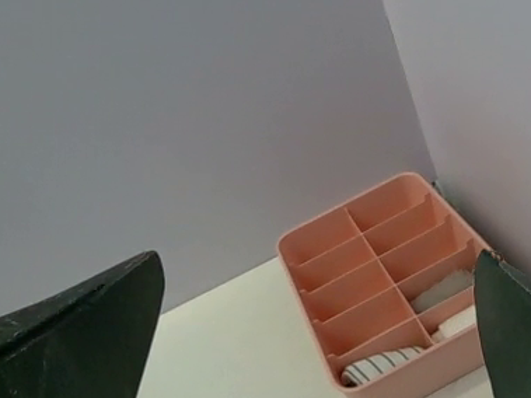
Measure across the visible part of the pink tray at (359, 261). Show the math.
True size ~ 23.7 cm
Opposite edges: (314, 337), (486, 247)
Apparent size = sqrt((486 - 314)**2 + (337 - 247)**2) = 194 px
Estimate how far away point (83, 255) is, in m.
0.81
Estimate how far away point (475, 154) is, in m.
0.71
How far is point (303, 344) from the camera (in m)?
0.75
